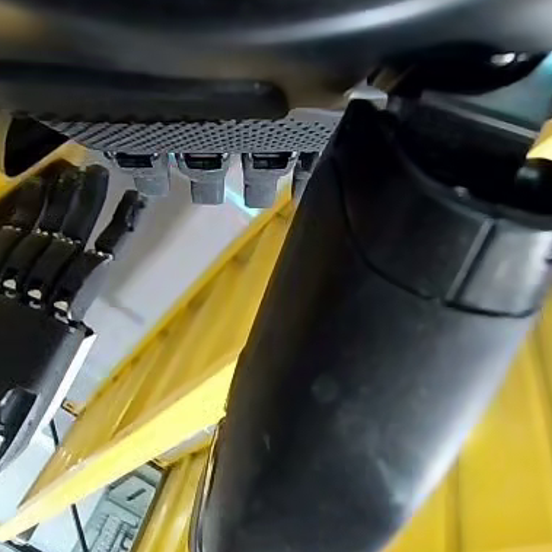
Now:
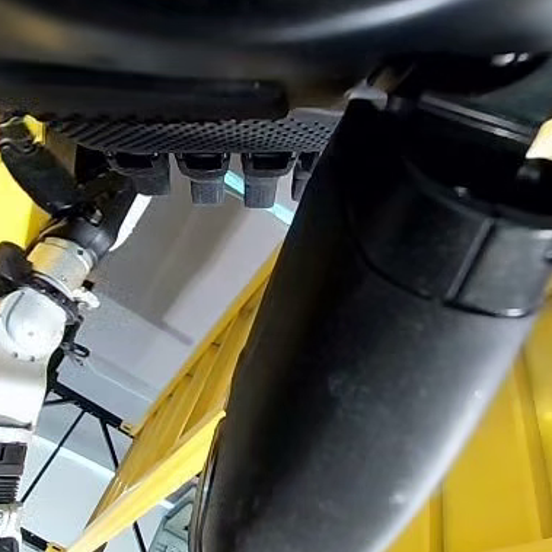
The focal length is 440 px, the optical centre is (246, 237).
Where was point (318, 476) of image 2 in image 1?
on the gripper
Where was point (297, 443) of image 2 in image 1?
on the gripper
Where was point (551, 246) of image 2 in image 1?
on the gripper
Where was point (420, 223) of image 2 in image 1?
on the gripper
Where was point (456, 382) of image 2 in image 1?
on the gripper
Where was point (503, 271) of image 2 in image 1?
on the gripper
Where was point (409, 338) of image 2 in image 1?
on the gripper
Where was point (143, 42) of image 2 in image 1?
on the gripper
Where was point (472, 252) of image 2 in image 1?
on the gripper
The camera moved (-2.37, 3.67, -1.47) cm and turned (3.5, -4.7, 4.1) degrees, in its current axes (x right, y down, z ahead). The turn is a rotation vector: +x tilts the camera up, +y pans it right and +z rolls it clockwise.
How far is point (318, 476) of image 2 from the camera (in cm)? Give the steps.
In image 1: it moves with the camera, so can't triangulate
Depth ~ 7.1 cm
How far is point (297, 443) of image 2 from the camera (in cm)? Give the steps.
In image 1: it moves with the camera, so can't triangulate
Depth ~ 7.0 cm
